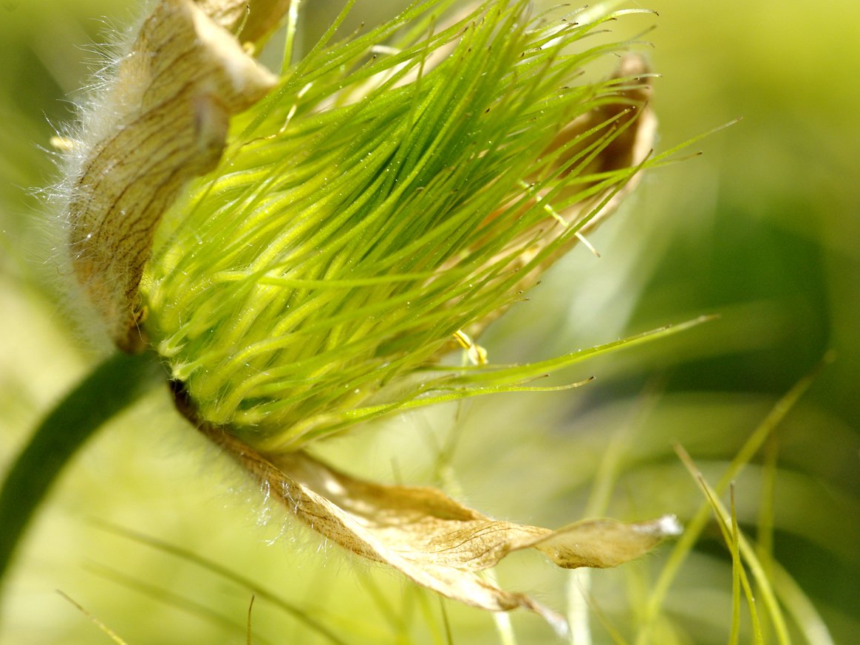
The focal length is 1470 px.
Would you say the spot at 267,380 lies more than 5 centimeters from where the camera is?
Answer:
yes
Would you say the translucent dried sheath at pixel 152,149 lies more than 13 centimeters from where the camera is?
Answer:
no
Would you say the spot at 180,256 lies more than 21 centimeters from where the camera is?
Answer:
no
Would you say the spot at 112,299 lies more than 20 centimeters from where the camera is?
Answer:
no
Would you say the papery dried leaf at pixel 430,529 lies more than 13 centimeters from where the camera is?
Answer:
no
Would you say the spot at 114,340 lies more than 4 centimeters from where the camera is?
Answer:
yes
